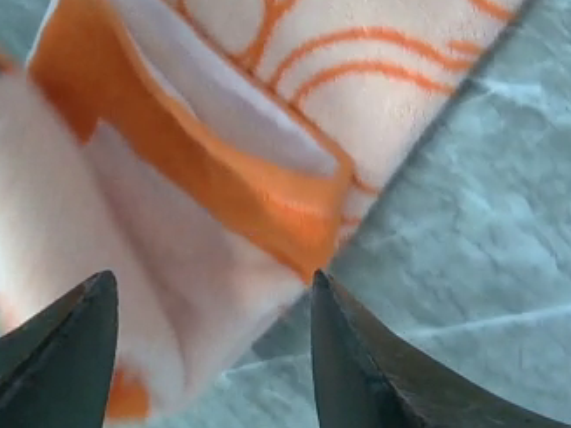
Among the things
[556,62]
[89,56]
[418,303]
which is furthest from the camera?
[89,56]

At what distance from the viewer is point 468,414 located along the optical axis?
0.077 metres

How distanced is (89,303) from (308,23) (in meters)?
0.167

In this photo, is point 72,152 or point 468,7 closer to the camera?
point 468,7

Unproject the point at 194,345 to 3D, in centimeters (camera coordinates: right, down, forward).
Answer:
(-3.5, 5.0, 26.4)

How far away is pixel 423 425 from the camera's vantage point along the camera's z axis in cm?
7.2

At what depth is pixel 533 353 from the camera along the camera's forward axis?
258mm

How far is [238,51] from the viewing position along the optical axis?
27.4cm

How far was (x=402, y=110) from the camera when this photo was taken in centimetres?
25.0

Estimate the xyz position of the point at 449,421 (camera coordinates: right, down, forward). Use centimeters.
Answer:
(1.7, 2.2, 7.4)

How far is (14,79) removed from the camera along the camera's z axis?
25.0cm

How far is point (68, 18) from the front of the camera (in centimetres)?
30.1

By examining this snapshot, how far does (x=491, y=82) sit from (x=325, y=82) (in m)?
0.059

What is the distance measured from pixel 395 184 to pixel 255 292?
69mm

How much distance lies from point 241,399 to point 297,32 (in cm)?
17.9

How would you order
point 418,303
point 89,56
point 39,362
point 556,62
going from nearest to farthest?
point 39,362 < point 556,62 < point 418,303 < point 89,56

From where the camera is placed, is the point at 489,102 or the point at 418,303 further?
the point at 418,303

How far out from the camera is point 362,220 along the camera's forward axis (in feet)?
0.910

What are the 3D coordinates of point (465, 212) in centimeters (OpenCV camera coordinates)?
(6.5, -0.1, 25.6)

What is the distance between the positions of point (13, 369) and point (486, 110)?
0.195m

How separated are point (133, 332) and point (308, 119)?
4.09 inches

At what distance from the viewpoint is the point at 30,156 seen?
0.782 ft

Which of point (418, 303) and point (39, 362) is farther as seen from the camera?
point (418, 303)
